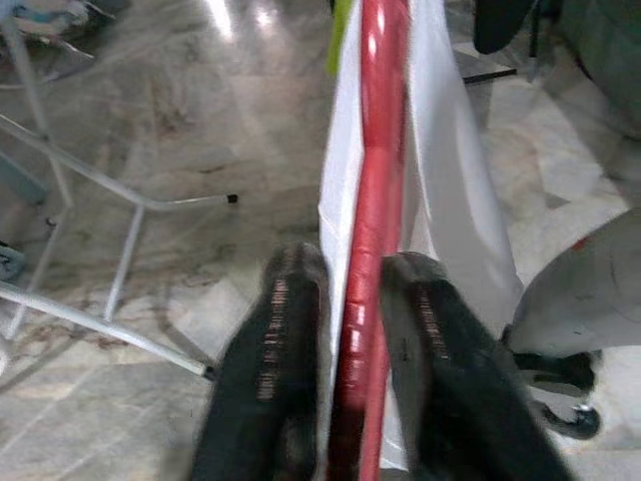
- estimated depth of the spot at (526, 86): 49.2 in
- distance from camera to the spot at (54, 402): 35.1 in
- depth at the spot at (446, 325): 2.6 in
- estimated 3D distance, the spot at (54, 402) to the spot at (217, 333): 15.3 in
- depth reading for the spot at (130, 385): 34.8 in
- depth reading for the spot at (567, 427): 26.5 in
